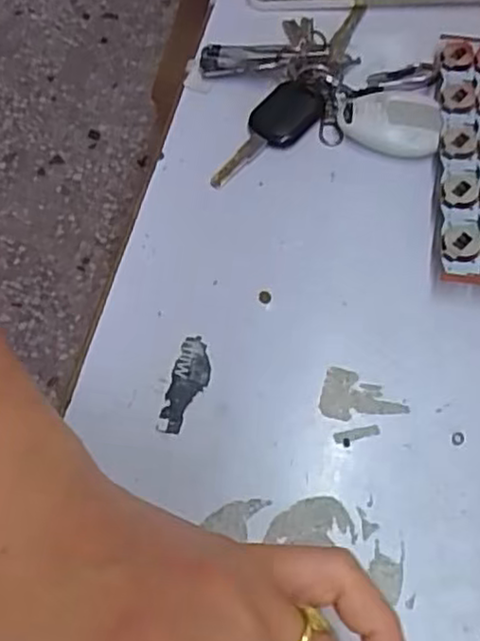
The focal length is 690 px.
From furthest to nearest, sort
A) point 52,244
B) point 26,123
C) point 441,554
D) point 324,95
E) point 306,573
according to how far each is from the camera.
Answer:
1. point 26,123
2. point 52,244
3. point 324,95
4. point 441,554
5. point 306,573

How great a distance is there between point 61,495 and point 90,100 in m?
1.274

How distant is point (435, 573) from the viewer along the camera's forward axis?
0.893ft

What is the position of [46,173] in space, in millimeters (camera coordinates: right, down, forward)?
(-363, -277, 1295)

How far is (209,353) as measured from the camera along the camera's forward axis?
1.020 feet

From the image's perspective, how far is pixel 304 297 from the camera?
325mm

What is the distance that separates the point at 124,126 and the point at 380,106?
1.055 metres

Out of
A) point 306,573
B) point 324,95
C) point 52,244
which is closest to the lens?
point 306,573

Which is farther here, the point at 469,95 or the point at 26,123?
the point at 26,123

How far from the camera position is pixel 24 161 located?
1303mm

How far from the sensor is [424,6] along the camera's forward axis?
403 mm

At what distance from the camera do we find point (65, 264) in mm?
1202

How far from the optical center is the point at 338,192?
34.7cm

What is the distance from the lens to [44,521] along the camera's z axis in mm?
195

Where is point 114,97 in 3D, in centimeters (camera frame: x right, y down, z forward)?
(-25.1, -44.5, 137.3)

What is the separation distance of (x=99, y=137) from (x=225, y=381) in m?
1.129

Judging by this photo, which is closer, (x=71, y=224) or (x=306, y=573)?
(x=306, y=573)

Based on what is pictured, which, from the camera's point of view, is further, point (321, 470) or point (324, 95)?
point (324, 95)

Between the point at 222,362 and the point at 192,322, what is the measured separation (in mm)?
24

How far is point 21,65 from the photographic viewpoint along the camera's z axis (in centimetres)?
142.6

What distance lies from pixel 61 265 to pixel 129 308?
0.926m

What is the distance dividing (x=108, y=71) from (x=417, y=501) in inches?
51.26

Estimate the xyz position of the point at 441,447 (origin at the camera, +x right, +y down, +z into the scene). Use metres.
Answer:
(0.087, 0.054, 0.295)
